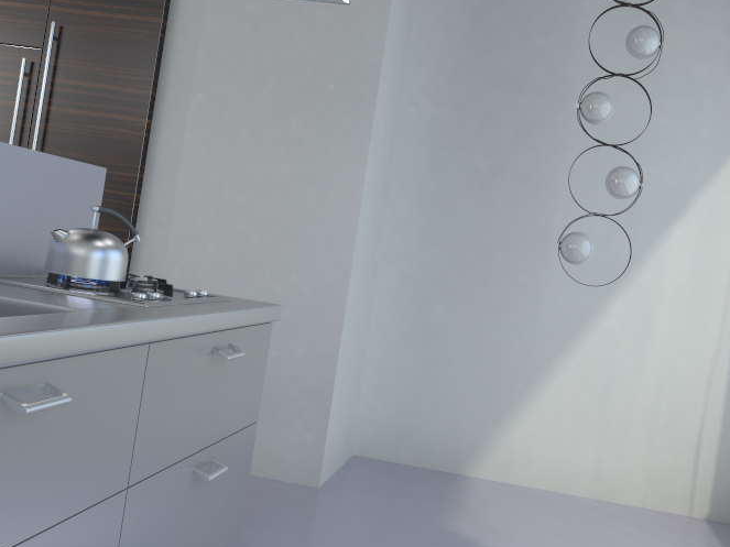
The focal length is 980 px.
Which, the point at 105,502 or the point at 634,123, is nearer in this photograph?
the point at 105,502

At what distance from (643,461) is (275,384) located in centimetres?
204

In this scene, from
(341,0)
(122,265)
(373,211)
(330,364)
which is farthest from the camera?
(373,211)

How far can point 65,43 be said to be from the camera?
4.83 metres

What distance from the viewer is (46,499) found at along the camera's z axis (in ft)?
6.50

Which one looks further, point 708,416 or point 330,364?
point 708,416

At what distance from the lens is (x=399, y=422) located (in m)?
5.46

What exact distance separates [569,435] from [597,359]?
437 mm

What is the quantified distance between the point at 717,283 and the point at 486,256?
1233 mm

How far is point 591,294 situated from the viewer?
5.28m

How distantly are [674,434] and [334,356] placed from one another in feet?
6.34

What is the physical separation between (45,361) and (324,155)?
290 cm

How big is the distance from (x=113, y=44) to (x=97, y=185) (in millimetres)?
1523

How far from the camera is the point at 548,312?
17.4 ft

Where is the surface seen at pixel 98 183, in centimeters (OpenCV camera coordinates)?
(-96, -33, 353)

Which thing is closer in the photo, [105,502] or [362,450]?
[105,502]

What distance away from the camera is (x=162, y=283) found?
9.66 feet

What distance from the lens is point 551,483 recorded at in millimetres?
5314

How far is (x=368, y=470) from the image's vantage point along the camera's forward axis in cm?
517

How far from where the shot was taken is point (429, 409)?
5432 millimetres

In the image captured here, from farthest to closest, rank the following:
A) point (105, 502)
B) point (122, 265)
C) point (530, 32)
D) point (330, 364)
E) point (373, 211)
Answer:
point (530, 32)
point (373, 211)
point (330, 364)
point (122, 265)
point (105, 502)

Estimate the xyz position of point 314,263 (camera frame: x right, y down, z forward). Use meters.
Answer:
(-0.24, -0.05, 4.67)

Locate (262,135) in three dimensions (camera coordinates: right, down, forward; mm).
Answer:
(-495, -666, 4712)
